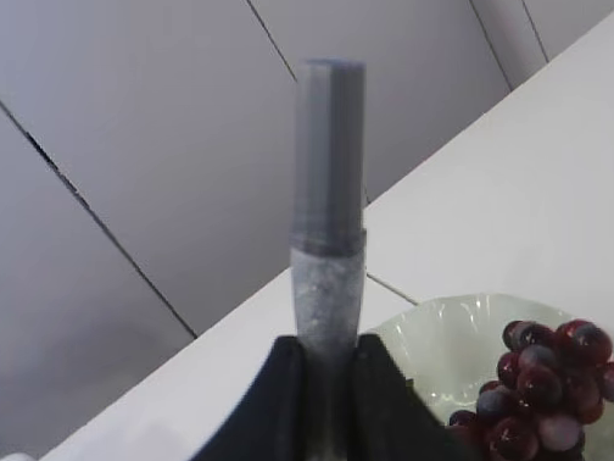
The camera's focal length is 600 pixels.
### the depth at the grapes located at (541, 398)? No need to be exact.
I'd estimate 26 cm.

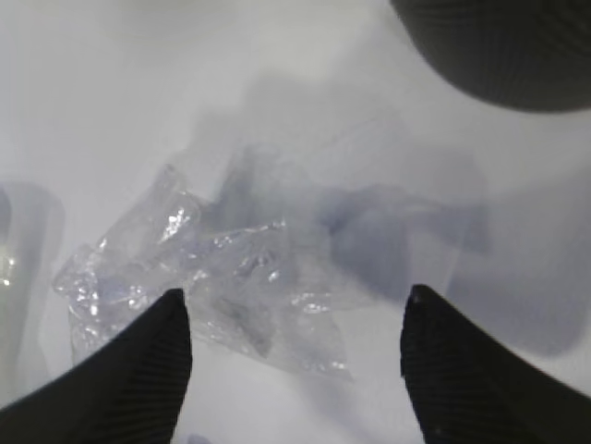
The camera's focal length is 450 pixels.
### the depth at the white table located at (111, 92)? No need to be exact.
I'd estimate 17 cm.

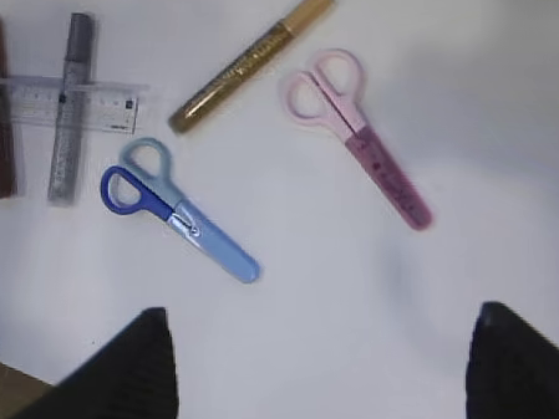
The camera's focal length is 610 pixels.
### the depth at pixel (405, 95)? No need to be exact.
I'd estimate 36 cm.

